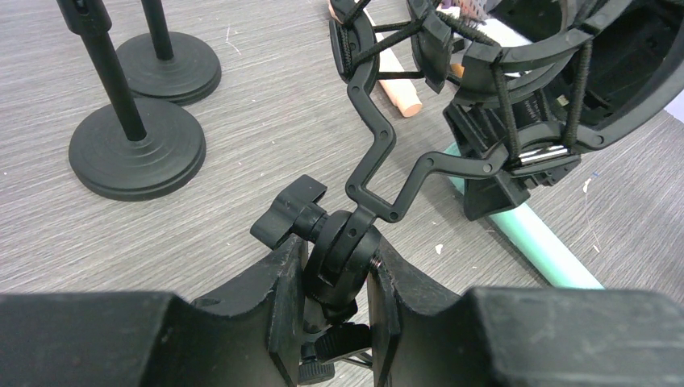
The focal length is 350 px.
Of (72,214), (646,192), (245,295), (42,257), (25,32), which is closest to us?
(245,295)

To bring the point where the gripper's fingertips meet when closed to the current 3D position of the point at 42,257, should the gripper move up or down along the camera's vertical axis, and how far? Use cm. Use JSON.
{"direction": "down", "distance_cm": 2.9}

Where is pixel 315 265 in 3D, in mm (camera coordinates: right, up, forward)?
(-8, -23, 114)

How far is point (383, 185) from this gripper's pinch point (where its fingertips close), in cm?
21.7

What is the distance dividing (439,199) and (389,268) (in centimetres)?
28.0

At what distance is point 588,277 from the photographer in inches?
12.50

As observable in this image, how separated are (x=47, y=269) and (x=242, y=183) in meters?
0.159

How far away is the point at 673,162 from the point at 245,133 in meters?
0.574

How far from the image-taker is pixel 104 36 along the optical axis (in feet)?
0.735

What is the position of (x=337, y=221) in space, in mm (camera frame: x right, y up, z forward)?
(-1, -8, 114)

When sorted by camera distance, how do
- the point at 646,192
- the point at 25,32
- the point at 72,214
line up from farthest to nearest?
the point at 646,192 > the point at 25,32 > the point at 72,214

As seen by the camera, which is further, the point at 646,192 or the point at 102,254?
the point at 646,192

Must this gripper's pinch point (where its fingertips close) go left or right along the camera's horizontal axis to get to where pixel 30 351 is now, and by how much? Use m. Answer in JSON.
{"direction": "left", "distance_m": 0.025}

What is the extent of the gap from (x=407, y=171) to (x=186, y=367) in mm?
350

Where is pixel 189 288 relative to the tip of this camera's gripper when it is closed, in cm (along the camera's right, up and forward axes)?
(-11.6, -5.4, 11.9)

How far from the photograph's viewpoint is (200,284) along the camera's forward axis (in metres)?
0.272

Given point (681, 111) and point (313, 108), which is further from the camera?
point (681, 111)

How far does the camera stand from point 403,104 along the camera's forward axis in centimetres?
40.5

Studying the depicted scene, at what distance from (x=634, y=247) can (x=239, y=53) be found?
0.507 m

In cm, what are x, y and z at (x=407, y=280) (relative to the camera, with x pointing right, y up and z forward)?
(1.7, -2.2, 8.9)

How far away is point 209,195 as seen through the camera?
1.031ft

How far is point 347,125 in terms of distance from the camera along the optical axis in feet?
1.295

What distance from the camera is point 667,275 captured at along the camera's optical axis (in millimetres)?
370

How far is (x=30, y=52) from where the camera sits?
36.0 centimetres

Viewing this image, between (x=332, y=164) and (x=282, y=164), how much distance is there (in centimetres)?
5.1

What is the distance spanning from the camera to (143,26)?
41.5 cm

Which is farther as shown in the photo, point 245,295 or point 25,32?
point 25,32
